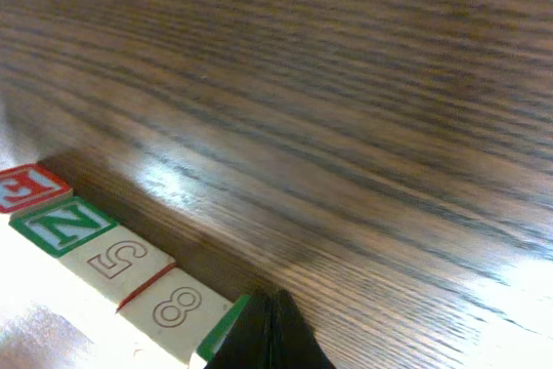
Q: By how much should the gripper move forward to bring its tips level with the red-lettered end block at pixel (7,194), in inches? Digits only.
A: 1.8
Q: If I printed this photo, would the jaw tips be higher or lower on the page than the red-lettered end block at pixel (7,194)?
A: Lower
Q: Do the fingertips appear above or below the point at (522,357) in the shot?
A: Above
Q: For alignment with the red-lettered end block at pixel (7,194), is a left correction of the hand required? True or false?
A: True
